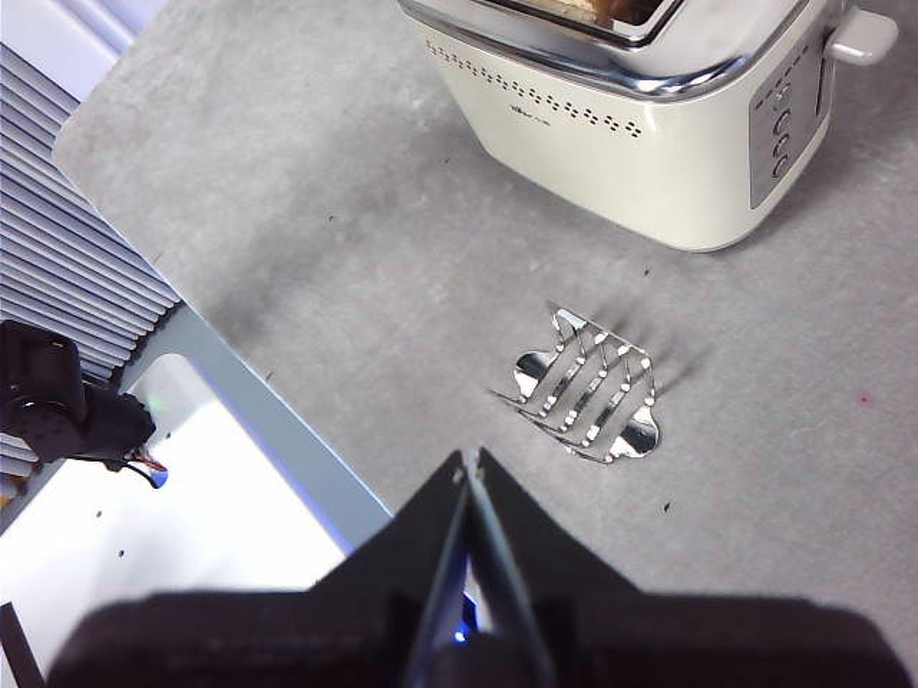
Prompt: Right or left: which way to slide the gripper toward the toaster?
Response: Right

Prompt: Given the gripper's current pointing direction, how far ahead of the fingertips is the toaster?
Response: 22.6cm

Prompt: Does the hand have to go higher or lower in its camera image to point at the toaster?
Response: Up

